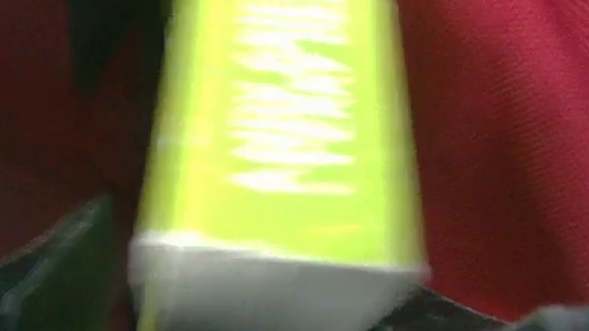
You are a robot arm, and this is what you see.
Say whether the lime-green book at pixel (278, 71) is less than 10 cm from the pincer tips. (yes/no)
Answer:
yes
